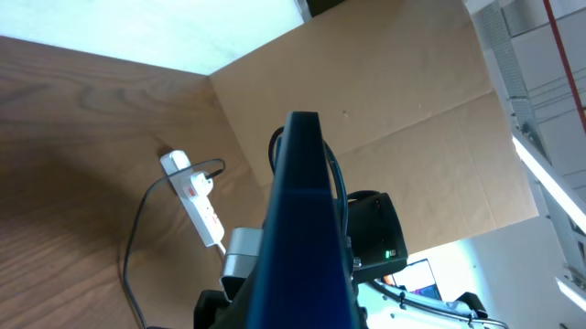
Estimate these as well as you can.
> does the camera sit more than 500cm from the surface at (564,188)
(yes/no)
No
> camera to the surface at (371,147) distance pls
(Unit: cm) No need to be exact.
About 95cm
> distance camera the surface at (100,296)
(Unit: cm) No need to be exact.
About 37cm
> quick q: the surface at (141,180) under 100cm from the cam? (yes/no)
Yes
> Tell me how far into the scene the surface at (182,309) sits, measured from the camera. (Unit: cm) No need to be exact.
About 49cm
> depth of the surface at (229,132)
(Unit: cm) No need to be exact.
About 98cm
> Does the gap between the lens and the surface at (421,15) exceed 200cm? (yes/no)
No
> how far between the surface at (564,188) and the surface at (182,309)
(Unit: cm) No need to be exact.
About 311cm
